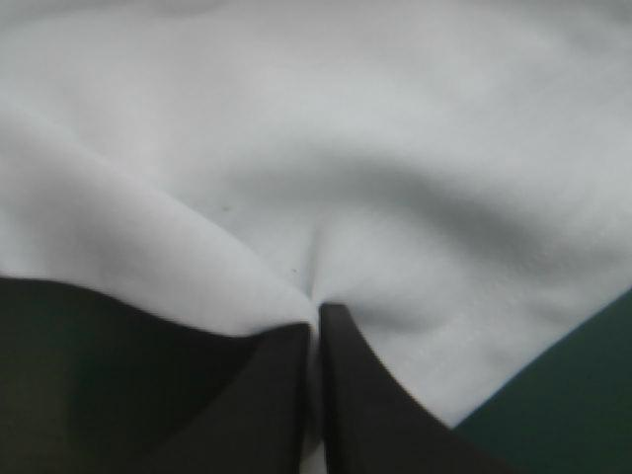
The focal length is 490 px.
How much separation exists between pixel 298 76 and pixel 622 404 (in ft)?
0.367

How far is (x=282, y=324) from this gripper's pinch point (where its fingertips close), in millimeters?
19

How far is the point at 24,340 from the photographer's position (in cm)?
10.7

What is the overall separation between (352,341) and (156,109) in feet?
0.230

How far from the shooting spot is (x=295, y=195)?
0.391 ft

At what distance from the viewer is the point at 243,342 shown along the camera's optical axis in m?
0.111

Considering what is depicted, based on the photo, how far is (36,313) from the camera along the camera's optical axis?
0.354 ft

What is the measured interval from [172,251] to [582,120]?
0.109m

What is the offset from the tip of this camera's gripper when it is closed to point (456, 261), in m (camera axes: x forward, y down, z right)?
(0.003, -0.019, 0.035)

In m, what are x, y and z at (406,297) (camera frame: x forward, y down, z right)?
(0.118, 0.021, 0.023)

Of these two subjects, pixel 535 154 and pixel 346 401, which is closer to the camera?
pixel 346 401

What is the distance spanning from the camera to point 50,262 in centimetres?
11.0

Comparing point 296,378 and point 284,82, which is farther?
point 284,82

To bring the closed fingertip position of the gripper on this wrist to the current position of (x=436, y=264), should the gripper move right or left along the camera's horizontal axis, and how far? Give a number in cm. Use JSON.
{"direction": "right", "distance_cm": 2.9}

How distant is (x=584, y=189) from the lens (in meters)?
0.123

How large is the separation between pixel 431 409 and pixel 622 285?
56 mm

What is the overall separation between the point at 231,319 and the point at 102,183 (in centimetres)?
4.2

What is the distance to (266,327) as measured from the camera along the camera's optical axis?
4.39 inches

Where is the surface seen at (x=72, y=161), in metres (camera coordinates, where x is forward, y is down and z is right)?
(0.111, -0.012, -0.054)

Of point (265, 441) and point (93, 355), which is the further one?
point (93, 355)

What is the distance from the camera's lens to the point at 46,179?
0.362 feet

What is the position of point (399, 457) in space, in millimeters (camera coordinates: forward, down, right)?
(61, 30, 11)

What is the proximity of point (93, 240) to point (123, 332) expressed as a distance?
0.071 feet

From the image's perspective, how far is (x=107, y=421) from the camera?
0.108 meters
